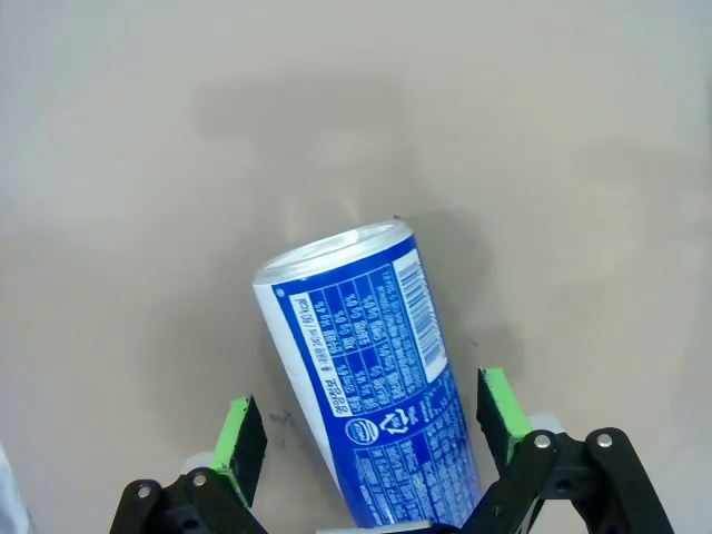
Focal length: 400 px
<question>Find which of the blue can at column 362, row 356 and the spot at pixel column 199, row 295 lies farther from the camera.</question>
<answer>The spot at pixel column 199, row 295, I'd say.</answer>
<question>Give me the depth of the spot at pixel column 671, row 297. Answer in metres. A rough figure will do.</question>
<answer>Estimated at 0.18 m.</answer>
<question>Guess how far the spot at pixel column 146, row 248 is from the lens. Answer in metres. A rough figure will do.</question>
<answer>Somewhere near 0.14 m.</answer>
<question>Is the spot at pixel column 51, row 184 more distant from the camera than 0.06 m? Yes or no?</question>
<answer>Yes.</answer>
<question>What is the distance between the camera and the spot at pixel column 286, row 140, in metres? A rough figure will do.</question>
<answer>Approximately 0.14 m.</answer>
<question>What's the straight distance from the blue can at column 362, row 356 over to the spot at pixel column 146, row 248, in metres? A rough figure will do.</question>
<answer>The distance is about 0.09 m.</answer>
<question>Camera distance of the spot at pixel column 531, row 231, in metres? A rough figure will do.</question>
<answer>0.16 m.</answer>
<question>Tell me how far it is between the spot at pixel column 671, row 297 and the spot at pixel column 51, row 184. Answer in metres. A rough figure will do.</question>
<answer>Best guess: 0.31 m.</answer>
